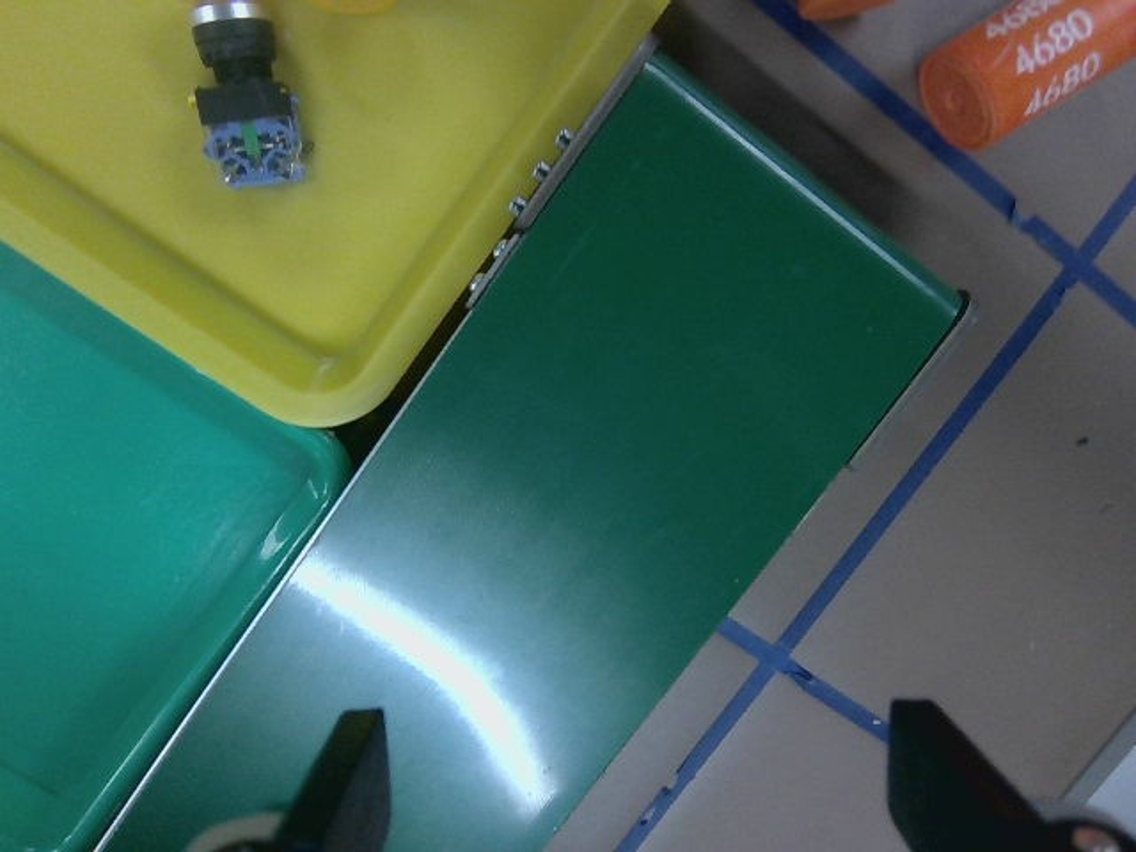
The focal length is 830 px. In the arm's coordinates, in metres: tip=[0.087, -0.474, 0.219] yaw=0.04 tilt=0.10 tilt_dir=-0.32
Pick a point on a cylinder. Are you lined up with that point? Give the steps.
Cylinder: pixel (1016, 66)
Spot straight below the gripper: (566, 519)
Offset right in the image ≈ 0.190 m
Offset up in the image ≈ 0.173 m
Image right, in the arm's axes = (cos(yaw), sin(yaw)) = (cos(0.04), sin(0.04)) = (0.999, 0.040)
Image up, in the arm's axes = (-sin(yaw), cos(yaw)) = (-0.040, 0.999)
Move = offset right × image right + offset up × image up = 0.190 × (0.999, 0.040) + 0.173 × (-0.040, 0.999) = (0.183, 0.180) m
New position = tip + move = (0.087, -0.474) + (0.183, 0.180) = (0.270, -0.294) m
Length of the move = √(0.183² + 0.180²) = 0.257 m
Lined up (within 0.02 m)? 0.257 ≥ 0.02, so no
